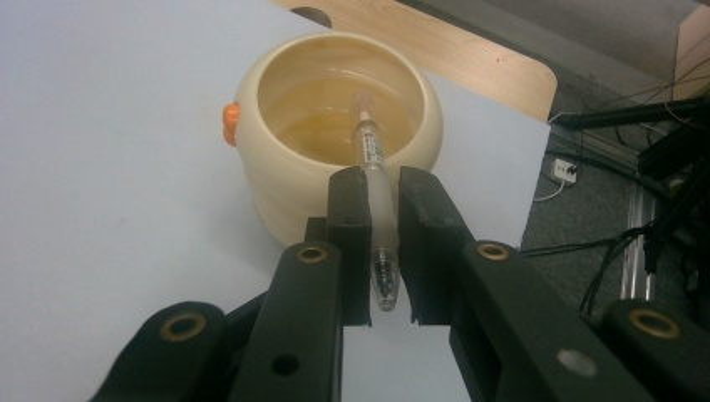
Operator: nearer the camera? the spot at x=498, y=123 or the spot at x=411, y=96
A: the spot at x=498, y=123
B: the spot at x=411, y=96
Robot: B: the spot at x=411, y=96
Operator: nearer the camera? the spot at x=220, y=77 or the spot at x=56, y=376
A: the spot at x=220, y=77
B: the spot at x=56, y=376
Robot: B: the spot at x=56, y=376
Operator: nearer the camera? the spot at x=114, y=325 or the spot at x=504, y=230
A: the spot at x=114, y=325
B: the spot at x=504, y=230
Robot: A: the spot at x=114, y=325
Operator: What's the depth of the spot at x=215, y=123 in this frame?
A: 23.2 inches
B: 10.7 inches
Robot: B: 10.7 inches
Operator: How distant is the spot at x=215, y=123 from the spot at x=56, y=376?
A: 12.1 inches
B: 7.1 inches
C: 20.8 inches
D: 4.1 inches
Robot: B: 7.1 inches
